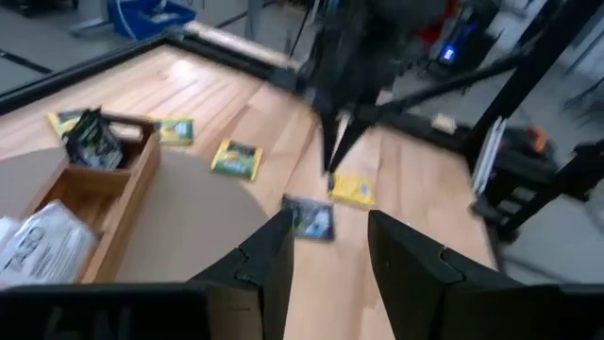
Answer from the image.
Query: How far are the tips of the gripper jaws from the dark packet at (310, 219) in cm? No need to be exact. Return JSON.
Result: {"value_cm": 31}
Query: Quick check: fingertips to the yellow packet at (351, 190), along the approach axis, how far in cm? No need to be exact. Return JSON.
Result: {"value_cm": 35}
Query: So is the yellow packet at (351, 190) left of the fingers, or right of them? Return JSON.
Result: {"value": "right"}
